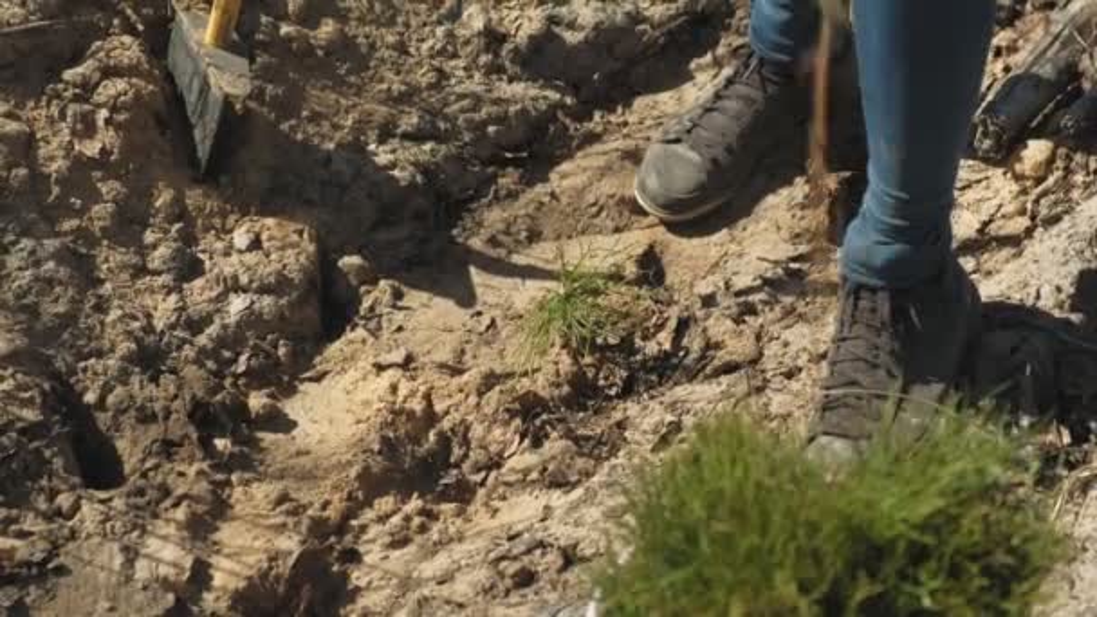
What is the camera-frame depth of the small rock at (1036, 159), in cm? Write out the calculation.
Opposite edges: (1013, 159), (1054, 159)
Real span across the view ≈ 8.5 cm
Apparent span = 1054 - 1013 = 41 px
Focal length ≈ 1650 px
Distance = focal length · real span / apparent span = 1650 · 8.5 / 41 = 342.1 cm
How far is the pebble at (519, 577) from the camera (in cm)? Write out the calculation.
Opposite edges: (503, 575), (536, 575)
Real span across the view ≈ 5.7 cm
Apparent span = 536 - 503 = 33 px
Distance = focal length · real span / apparent span = 1650 · 5.7 / 33 = 285.0 cm
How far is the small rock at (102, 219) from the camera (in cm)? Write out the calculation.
Opposite edges: (104, 202), (104, 236)
Real span across the view ≈ 6.8 cm
Apparent span = 236 - 202 = 34 px
Distance = focal length · real span / apparent span = 1650 · 6.8 / 34 = 330.0 cm
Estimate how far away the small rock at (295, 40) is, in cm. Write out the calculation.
Opposite edges: (278, 37), (309, 37)
Real span across the view ≈ 6.9 cm
Apparent span = 309 - 278 = 31 px
Distance = focal length · real span / apparent span = 1650 · 6.9 / 31 = 367.3 cm
